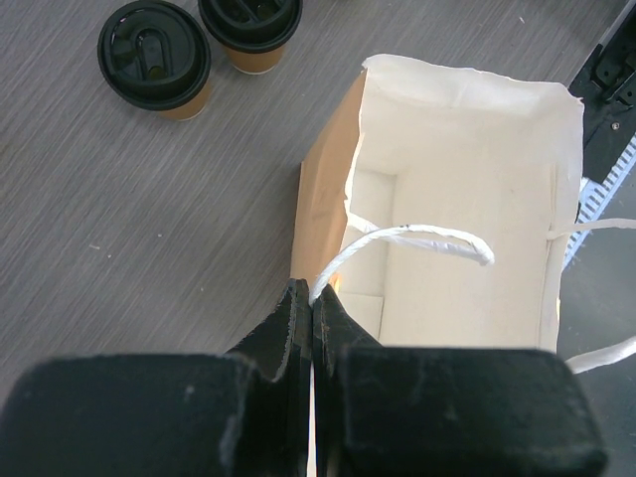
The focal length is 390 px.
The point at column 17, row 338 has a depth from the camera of 0.399 m.
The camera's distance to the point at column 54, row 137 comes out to 0.398 m.
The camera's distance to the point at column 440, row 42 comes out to 0.450 m.
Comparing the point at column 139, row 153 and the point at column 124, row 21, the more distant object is the point at column 139, row 153.
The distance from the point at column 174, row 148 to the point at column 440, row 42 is 0.326 m.
